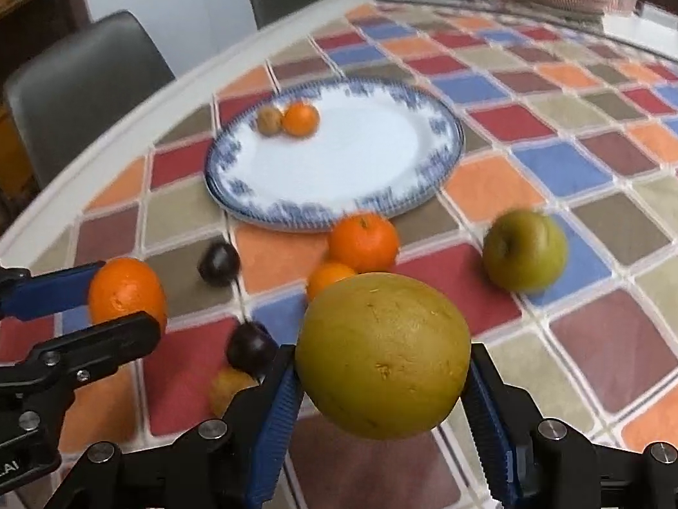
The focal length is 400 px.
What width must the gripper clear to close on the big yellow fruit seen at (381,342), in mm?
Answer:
45 mm wide.
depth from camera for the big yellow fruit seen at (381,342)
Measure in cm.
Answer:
The depth is 9.2 cm.
